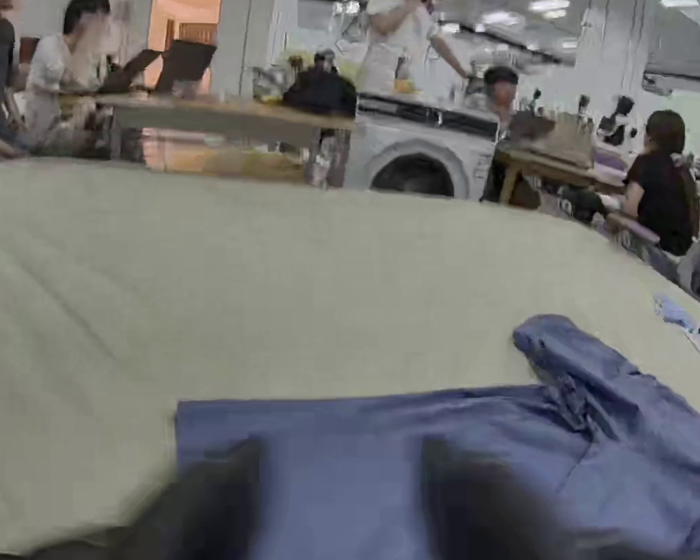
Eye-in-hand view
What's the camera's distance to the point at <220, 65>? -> 518.8 cm.
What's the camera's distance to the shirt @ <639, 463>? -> 31.5 cm.
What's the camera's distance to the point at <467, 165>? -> 148.6 cm.
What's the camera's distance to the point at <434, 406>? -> 36.2 cm.
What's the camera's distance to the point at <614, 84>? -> 503.2 cm.
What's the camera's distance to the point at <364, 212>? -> 86.7 cm.
